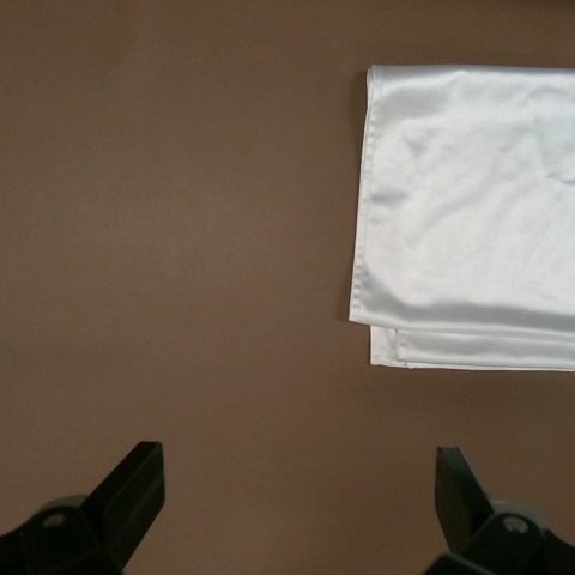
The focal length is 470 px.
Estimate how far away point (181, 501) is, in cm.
58.6
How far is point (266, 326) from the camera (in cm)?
57.3
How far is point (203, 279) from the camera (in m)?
0.570
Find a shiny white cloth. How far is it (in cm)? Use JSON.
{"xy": [534, 204], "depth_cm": 56.0}
